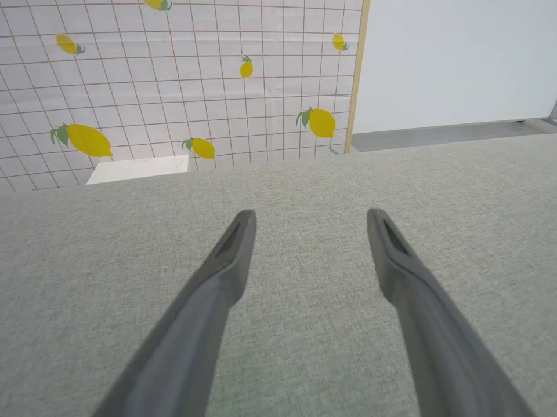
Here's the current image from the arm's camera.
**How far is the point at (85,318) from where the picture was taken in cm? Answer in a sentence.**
The camera is separated from the point at (85,318) by 14.5 centimeters.

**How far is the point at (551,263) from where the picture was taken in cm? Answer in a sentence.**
The camera is separated from the point at (551,263) by 16.3 centimeters.

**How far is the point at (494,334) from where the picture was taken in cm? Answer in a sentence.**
The camera is separated from the point at (494,334) by 13.0 centimeters.

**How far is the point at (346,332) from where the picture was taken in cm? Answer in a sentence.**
The camera is separated from the point at (346,332) by 13.5 centimeters.

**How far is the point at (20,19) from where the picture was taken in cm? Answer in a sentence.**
The camera is separated from the point at (20,19) by 51.8 centimeters.

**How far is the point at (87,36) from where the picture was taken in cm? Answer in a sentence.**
The camera is separated from the point at (87,36) by 55.9 centimeters.

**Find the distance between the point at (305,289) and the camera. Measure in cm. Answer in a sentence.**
From the viewpoint of this photo, the point at (305,289) is 15.5 centimeters away.

